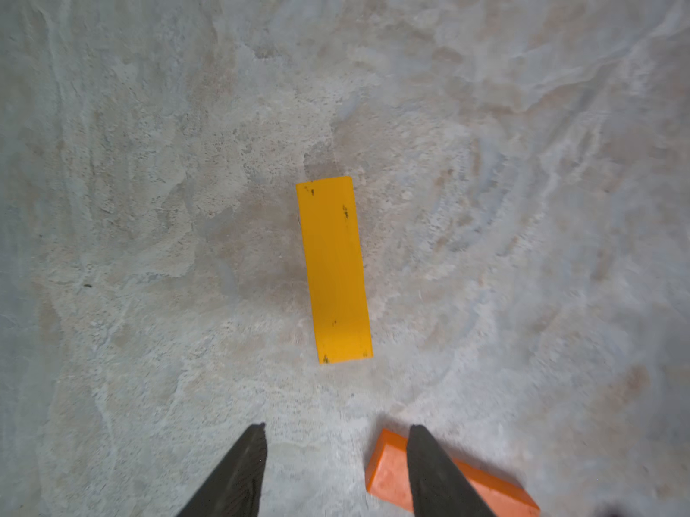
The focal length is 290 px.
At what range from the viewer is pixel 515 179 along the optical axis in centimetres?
16.0

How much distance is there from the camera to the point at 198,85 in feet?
0.535

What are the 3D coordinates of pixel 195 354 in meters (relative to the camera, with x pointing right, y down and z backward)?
(-0.087, 0.052, -0.162)

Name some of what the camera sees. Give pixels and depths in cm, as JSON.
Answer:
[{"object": "amber building block", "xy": [333, 269], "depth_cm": 14.8}, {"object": "orange block", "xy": [387, 466], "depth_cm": 14.9}]

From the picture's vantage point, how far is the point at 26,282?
0.537 ft

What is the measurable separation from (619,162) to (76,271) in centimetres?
30.6

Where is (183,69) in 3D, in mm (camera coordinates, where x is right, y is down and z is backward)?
(-91, -98, -163)

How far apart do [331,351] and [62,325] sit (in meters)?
0.160

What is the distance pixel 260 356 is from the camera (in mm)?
162

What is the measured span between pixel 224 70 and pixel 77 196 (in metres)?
0.107

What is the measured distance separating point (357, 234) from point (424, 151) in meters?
0.058

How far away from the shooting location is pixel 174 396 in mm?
162

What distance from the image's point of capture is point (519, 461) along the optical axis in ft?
0.524

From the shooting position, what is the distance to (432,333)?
0.526 ft

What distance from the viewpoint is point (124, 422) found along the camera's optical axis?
0.533 ft
